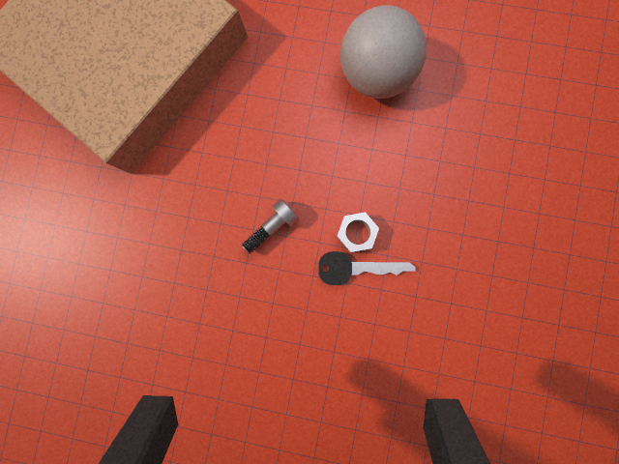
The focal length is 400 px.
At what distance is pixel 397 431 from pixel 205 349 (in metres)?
0.111

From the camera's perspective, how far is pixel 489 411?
208 mm

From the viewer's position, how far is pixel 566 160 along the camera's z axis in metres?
0.215

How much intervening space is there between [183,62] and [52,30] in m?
0.072

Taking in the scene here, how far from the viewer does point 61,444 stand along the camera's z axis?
21.9 cm

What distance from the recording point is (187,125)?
22.8cm

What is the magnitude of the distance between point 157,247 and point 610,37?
0.903 ft

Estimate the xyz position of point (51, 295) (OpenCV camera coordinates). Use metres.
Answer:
(-0.145, 0.036, 0.225)

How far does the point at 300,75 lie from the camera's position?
226 millimetres

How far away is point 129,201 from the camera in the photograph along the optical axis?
0.743 feet

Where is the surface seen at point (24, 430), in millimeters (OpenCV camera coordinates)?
(-157, 110, 220)

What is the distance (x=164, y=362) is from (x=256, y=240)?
0.085 m

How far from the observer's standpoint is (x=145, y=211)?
226 mm

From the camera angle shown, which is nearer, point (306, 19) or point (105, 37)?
point (105, 37)

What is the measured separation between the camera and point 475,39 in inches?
8.75
